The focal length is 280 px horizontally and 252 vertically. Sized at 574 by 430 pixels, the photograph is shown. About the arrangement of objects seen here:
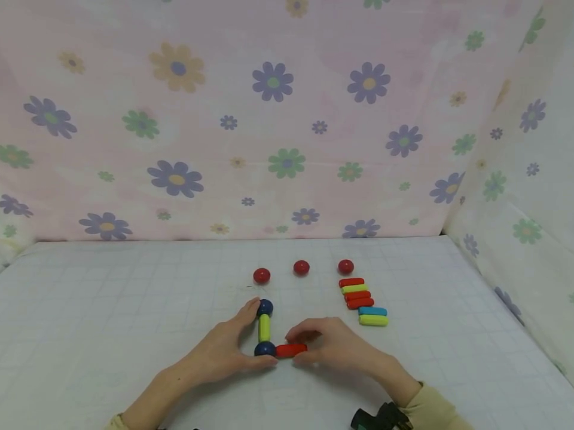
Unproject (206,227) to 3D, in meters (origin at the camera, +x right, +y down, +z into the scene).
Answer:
(-0.180, 0.033, 0.654)

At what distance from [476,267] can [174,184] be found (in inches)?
27.09

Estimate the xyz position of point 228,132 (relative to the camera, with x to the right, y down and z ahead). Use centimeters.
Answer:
(-9.6, -15.2, 47.7)

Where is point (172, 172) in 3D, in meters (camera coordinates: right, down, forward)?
(-0.208, -0.088, 0.532)

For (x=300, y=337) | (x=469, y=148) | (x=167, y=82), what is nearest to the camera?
(x=167, y=82)

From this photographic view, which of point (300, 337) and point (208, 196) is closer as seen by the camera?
point (300, 337)

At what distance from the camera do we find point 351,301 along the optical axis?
1.775 feet

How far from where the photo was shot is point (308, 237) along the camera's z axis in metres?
0.70

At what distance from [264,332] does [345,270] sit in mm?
225

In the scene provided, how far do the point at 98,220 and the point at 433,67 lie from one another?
28.28 inches

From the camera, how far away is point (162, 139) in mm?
480

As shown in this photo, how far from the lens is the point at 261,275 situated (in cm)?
57.6

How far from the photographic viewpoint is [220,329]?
0.43 metres

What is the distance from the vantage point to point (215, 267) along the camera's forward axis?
2.018 ft

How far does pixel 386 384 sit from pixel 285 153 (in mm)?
428

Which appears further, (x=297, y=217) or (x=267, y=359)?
(x=297, y=217)

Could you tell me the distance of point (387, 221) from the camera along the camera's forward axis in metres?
0.69

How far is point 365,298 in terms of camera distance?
0.55 metres

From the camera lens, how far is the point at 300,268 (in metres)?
0.60

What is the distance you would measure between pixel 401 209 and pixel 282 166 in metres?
0.32

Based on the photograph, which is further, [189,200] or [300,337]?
[189,200]

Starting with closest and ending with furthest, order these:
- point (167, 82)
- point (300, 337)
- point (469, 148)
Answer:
point (167, 82) < point (300, 337) < point (469, 148)

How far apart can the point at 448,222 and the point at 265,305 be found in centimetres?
55.3
